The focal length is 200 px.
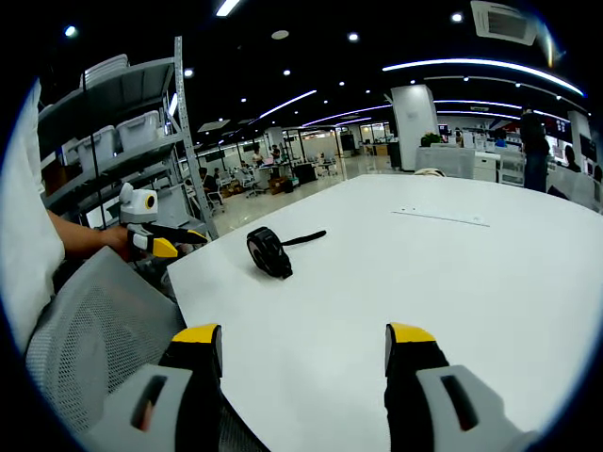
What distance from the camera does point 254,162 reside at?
17.534ft

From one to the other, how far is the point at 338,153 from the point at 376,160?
1.108m

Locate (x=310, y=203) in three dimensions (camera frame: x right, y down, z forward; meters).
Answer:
(0.025, -0.118, 0.796)

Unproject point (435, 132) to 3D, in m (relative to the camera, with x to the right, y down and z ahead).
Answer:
(3.408, -2.618, 3.857)

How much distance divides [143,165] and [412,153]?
5.458 m

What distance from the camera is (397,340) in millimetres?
106

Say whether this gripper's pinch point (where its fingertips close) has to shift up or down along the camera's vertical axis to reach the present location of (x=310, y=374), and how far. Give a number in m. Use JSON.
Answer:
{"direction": "down", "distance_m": 0.093}

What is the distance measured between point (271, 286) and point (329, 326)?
14.3cm

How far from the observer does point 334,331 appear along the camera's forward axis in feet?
0.757

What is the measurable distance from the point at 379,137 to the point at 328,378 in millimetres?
6317

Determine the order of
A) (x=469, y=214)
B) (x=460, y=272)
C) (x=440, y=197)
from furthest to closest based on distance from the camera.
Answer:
(x=440, y=197), (x=469, y=214), (x=460, y=272)

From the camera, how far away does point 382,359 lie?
176 mm

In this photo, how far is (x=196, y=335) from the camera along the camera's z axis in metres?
0.116

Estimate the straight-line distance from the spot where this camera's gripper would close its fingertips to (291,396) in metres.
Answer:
0.114

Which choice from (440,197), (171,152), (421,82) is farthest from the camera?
(421,82)

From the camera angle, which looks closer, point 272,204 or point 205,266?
point 205,266

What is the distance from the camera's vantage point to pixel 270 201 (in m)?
4.155

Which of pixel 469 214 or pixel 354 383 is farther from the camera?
pixel 469 214

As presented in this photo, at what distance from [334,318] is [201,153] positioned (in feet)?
20.009

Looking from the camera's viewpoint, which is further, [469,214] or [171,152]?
[171,152]

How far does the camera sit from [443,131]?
4747 millimetres

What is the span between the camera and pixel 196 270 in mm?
461

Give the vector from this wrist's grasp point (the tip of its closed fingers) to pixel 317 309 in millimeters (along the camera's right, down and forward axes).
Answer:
(15, 50, 151)

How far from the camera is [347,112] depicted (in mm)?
5159

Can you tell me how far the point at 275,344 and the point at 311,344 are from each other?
0.047m

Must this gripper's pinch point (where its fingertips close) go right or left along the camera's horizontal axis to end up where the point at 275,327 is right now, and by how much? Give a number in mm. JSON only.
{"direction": "left", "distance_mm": 44}

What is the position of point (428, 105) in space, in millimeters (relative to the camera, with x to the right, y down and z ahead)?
(3213, -3303, 3640)
